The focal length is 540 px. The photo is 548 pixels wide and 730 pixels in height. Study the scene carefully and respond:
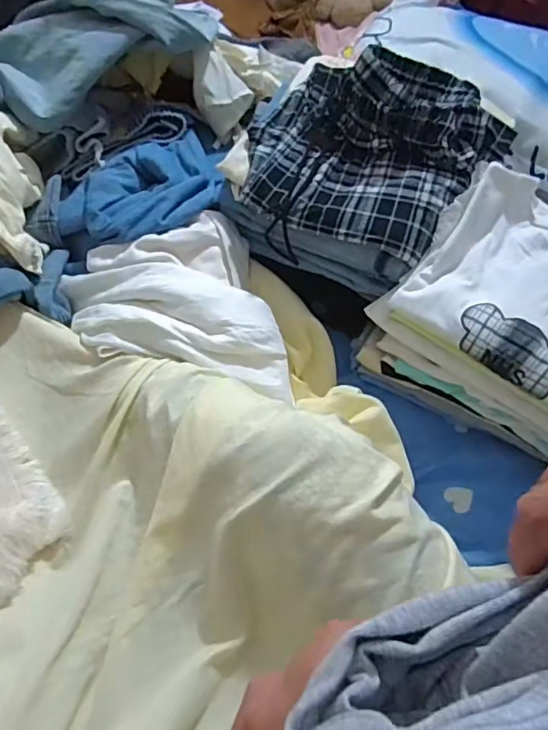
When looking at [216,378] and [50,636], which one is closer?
[50,636]

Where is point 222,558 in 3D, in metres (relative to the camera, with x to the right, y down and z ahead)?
(-0.042, 0.159, 0.451)

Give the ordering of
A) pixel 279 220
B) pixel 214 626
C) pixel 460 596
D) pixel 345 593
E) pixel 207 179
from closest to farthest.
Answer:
1. pixel 460 596
2. pixel 345 593
3. pixel 214 626
4. pixel 279 220
5. pixel 207 179

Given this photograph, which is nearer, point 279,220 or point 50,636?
point 50,636

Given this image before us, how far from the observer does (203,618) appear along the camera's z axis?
18.13 inches

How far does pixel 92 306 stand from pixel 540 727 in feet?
1.847

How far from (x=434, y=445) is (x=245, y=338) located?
10.85 inches

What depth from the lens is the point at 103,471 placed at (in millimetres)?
532

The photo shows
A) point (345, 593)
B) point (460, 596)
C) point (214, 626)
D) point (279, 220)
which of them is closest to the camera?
point (460, 596)

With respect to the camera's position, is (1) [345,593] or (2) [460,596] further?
(1) [345,593]

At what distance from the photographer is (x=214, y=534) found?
45.2 cm

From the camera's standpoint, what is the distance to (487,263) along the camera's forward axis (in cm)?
56.0

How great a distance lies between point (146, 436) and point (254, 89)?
22.03 inches

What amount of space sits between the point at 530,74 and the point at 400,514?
65.9cm

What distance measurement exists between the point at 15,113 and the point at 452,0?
0.886 meters

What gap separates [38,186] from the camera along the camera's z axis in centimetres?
65.7

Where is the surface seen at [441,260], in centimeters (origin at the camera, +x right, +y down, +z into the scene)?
(18.0, -11.2, 57.0)

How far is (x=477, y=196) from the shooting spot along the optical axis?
0.570 metres

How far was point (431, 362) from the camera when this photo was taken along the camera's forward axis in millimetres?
581

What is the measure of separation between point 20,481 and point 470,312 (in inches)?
18.38

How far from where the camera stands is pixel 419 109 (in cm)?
57.2

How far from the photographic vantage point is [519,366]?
50.9 centimetres

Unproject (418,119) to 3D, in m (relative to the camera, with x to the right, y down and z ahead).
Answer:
(0.157, -0.267, 0.570)
